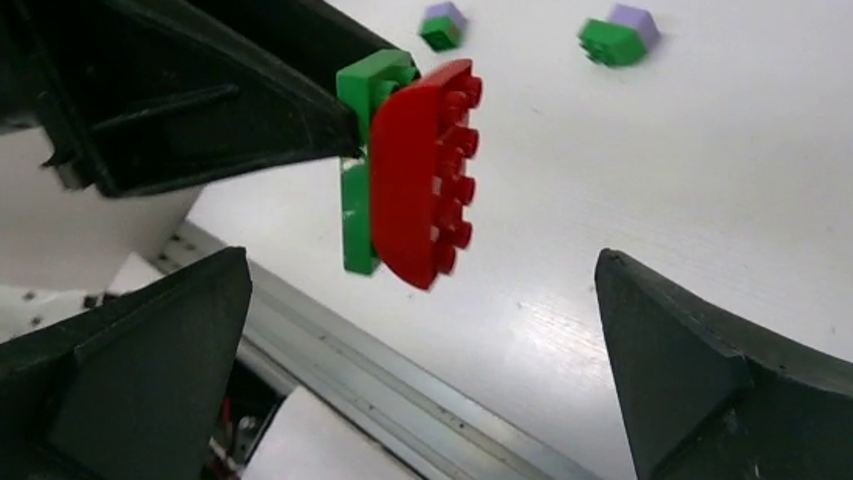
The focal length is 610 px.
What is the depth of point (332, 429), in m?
0.488
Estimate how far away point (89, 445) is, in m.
0.083
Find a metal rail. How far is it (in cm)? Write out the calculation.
Position in the image: (445, 425)
Edge pixels: (418, 476), (467, 397)
Apparent span = √((467 - 418)² + (476 - 397)²) = 93 px
True span ≈ 6.7 cm
Distance from the camera = focal length × true span / apparent span = 610 × 6.7 / 93 = 43.9 cm
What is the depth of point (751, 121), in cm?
42.5
